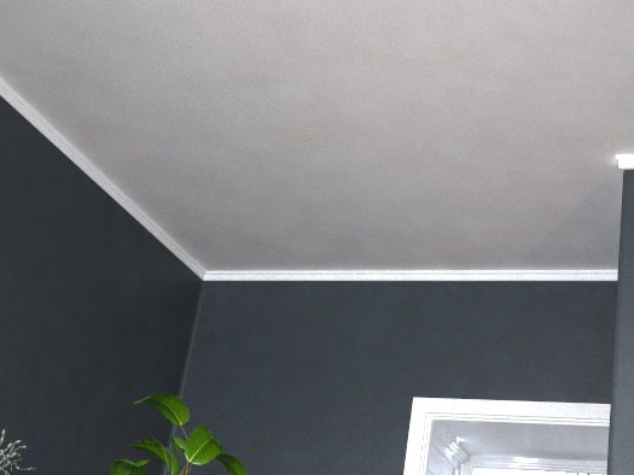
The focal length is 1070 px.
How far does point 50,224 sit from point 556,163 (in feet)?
7.44

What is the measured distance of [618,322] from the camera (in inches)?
161

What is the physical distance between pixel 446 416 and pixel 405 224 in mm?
995

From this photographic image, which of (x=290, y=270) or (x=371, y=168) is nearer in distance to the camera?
(x=371, y=168)

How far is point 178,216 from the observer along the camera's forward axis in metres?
5.63

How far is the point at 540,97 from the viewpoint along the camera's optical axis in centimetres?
409

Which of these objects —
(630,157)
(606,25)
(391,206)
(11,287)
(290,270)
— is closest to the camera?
(606,25)

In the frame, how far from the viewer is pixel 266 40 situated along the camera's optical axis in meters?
4.06

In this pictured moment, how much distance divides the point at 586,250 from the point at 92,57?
249cm

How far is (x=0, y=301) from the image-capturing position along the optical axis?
15.2 feet

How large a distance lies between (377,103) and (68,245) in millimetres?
1679

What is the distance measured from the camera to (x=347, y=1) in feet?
12.4

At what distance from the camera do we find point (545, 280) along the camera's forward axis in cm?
550

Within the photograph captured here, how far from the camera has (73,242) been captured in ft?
16.8

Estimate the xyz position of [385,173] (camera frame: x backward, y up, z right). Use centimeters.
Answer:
(-484, 29, 31)

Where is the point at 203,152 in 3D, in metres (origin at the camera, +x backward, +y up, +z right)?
(-4.94, 0.38, -0.51)

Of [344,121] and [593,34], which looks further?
[344,121]

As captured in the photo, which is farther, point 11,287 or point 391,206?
point 391,206

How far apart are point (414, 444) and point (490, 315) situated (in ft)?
2.59

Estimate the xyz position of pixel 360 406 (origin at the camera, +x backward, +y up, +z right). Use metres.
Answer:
(-5.56, -0.89, 0.23)

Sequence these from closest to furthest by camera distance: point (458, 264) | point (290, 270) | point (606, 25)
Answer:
point (606, 25)
point (458, 264)
point (290, 270)

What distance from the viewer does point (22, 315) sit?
475cm

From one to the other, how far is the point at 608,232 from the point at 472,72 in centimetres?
140
